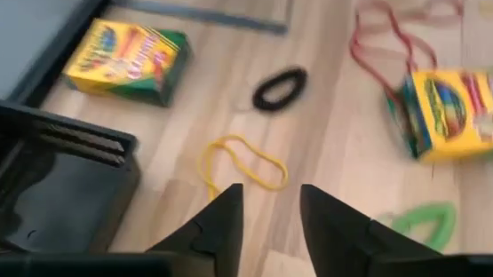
Determine if the box at pixel (130, 59) is positioned left of the end effector.
yes
Does the TCP fall short of the basket at pixel (51, 172) after 9.9 inches along its heading?
no
Before grasping the basket at pixel (51, 172), does the gripper need to go left?
yes
Along the approach vector, what's the offset from the TCP to the box at pixel (130, 59)? (Unit: inches) No need to be exact. Don't use digits.
seven inches
